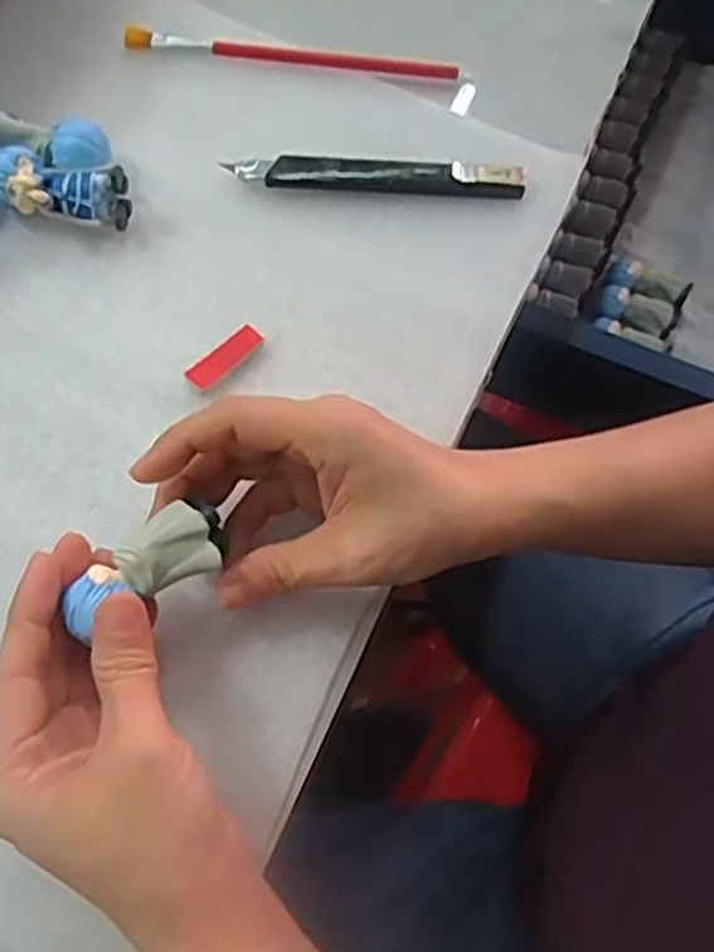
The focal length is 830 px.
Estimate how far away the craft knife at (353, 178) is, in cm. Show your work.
Edges: (224, 169), (525, 182)
Physical size parallel to the image plane: about 14.2 cm
Apparent size = sqrt((525 - 224)^2 + (182 - 169)^2) = 301 px
Depth = focal length * physical size / apparent size = 830 * 14.2 / 301 = 39.2 cm
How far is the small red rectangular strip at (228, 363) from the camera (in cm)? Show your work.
Edges: (191, 385), (260, 332)
Physical size parallel to the image plane: about 3.8 cm
Apparent size = sqrt((260 - 191)^2 + (385 - 332)^2) = 87 px
Depth = focal length * physical size / apparent size = 830 * 3.8 / 87 = 36.3 cm
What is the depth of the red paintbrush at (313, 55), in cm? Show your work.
Edges: (123, 36), (463, 72)
Physical size parallel to the image plane: about 17.4 cm
Apparent size = sqrt((463 - 123)^2 + (72 - 36)^2) = 342 px
Depth = focal length * physical size / apparent size = 830 * 17.4 / 342 = 42.2 cm
